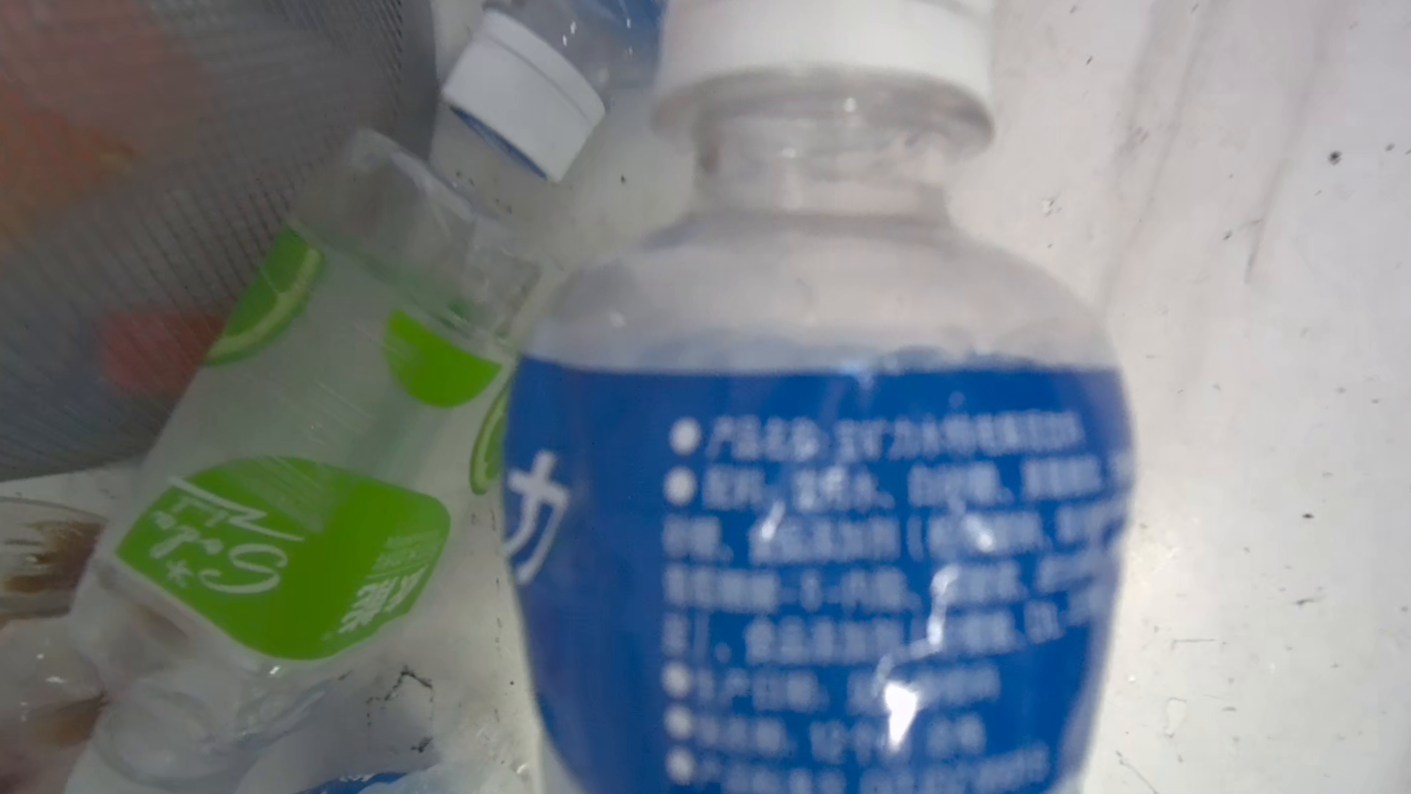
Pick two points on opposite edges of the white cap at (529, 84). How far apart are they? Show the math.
Real size ≈ 2.3 cm
Opposite edges: (492, 139), (554, 48)
Size in the image = √((554 − 492)² + (139 − 48)²) = 110 px
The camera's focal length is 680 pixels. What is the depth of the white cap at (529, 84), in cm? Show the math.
Distance from the camera = focal length × real size / size in the image = 680 × 2.3 / 110 = 14.2 cm
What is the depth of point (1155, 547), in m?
0.19
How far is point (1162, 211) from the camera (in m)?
0.19
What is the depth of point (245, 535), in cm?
13.5
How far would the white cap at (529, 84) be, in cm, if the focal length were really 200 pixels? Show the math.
Distance from the camera = focal length × real size / size in the image = 200 × 2.3 / 110 = 4.2 cm
